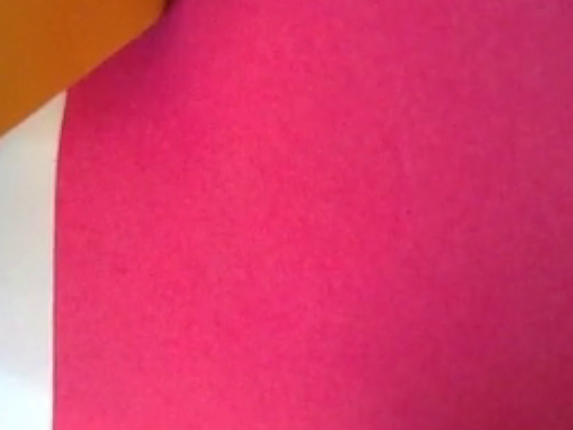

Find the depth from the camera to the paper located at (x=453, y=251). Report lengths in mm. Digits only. 82
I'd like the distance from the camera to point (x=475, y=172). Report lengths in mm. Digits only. 80
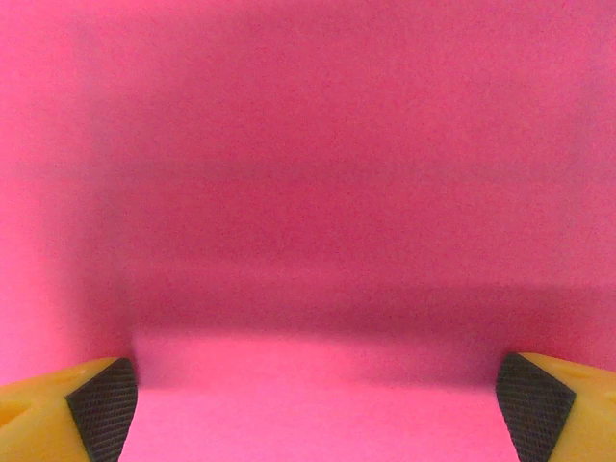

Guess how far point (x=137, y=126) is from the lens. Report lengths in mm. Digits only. 81
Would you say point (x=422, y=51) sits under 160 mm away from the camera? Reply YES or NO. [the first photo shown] YES
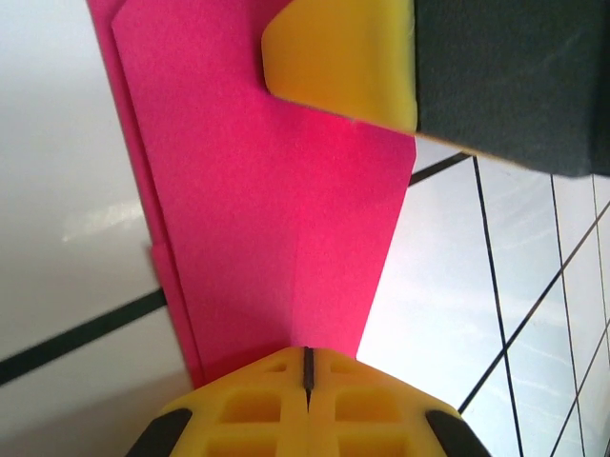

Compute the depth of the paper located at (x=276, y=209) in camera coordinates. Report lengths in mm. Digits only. 95
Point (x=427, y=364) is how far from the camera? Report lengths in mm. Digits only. 141
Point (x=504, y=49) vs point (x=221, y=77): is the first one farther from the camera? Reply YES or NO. NO
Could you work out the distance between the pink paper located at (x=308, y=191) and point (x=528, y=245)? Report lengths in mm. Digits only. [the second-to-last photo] 50
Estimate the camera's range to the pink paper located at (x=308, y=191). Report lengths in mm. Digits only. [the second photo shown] 83
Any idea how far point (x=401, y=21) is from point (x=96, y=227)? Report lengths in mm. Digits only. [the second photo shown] 79
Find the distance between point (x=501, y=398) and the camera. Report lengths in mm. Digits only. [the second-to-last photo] 91
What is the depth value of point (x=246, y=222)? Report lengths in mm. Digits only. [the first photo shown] 98
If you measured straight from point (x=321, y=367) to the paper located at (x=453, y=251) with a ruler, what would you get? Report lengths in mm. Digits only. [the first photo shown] 20
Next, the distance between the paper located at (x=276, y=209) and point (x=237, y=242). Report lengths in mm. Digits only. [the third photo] 14
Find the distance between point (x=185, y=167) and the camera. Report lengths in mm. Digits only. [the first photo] 104
